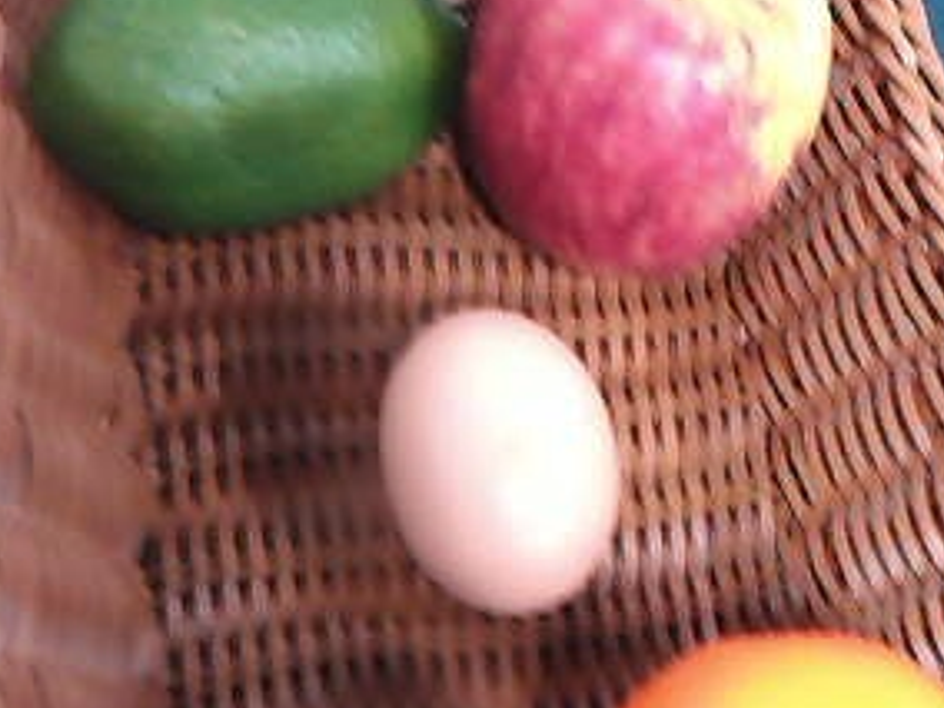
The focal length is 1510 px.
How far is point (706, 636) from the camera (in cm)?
30.5
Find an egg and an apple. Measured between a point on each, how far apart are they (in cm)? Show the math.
Egg: pixel (503, 483), depth ≈ 26.3 cm
Apple: pixel (649, 54), depth ≈ 27.0 cm
Difference in the image plane ≈ 8.1 cm
Depth difference = 27.0 − 26.3 = 0.7 cm
Distance = √(difference in the image plane² + depth difference²) = √(8.1² + 0.7²) = 8.1 cm
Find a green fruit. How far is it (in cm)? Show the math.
Location: (244, 71)
Opposite edges: (34, 116), (461, 30)
Span in pixels = √((461 − 34)² + (116 − 30)²) = 436 px
True span ≈ 8.1 cm
Depth = focal length × true span / span in pixels = 1510 × 8.1 / 436 = 28.1 cm
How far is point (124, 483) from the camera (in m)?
0.280
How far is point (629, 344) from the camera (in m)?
0.326
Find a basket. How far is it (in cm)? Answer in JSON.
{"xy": [154, 570], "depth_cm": 28.0}
